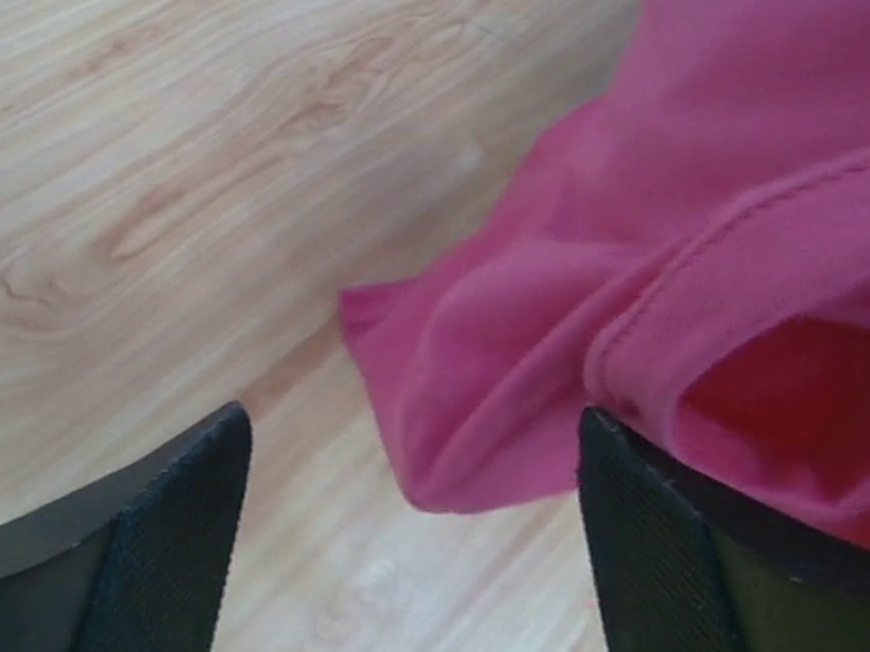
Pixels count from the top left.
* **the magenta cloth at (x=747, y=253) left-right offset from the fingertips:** 5.3 cm right
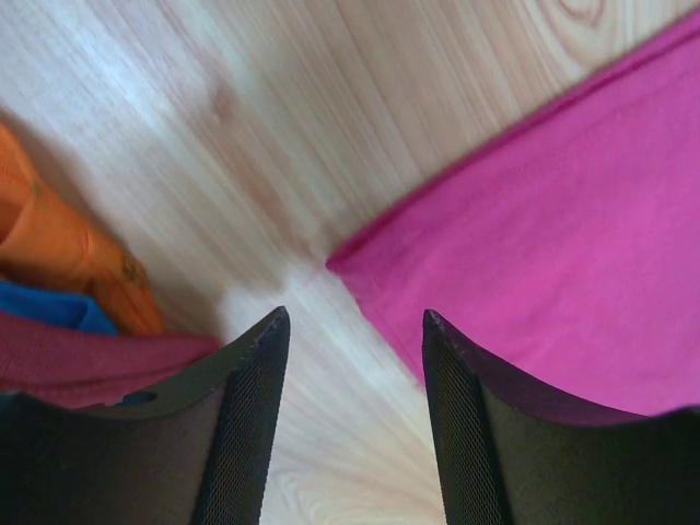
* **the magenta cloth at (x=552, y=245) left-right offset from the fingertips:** 8.3 cm right
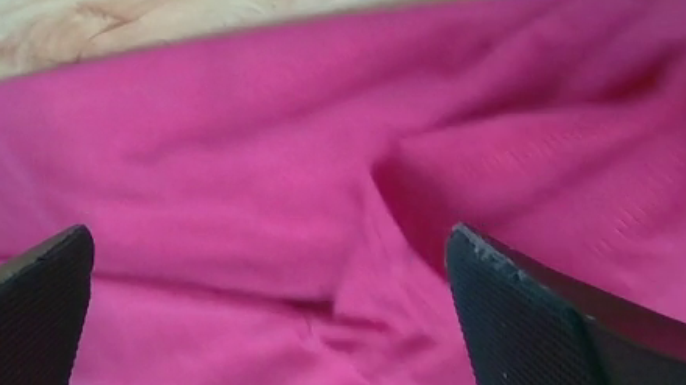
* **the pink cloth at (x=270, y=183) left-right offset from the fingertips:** 0.1 cm left
